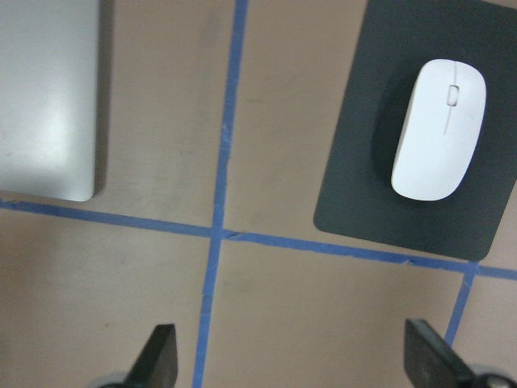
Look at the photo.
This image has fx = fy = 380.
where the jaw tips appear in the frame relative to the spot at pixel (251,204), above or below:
below
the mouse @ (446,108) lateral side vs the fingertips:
right
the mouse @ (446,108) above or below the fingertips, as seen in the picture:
above
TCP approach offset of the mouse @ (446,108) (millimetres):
138
